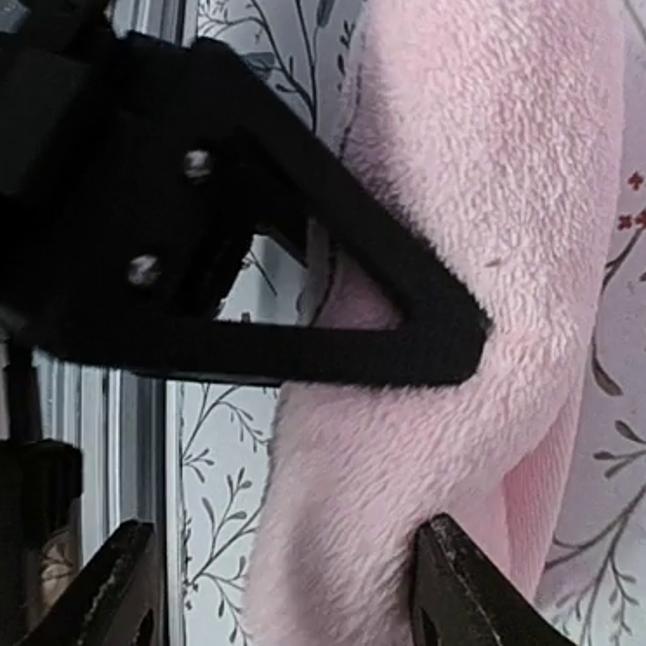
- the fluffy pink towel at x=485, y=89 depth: 10.1 cm.
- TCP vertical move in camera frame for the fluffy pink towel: Up.
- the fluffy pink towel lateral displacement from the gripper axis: Right by 3.7 cm.
